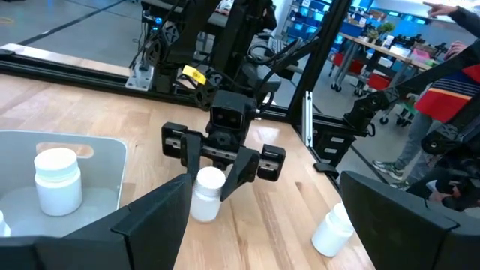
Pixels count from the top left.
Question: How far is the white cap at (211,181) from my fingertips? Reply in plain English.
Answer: Looks like 19.9 centimetres.

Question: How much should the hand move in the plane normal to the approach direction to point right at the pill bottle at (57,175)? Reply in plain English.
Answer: Move 19.8 centimetres to the left and 6.5 centimetres down.

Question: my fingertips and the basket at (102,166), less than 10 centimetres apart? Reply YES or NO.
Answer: NO.

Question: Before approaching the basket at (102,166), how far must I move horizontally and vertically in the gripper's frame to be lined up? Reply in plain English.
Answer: Aligning the claw with the basket at (102,166) in the end effector's frame takes 18.8 centimetres to the left and 8.3 centimetres down.

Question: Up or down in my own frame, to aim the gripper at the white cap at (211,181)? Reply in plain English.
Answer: In the gripper's own frame, the vertical direction toward the white cap at (211,181) is down.

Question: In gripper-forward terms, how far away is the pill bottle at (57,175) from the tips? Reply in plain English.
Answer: About 11.9 centimetres, forward only.

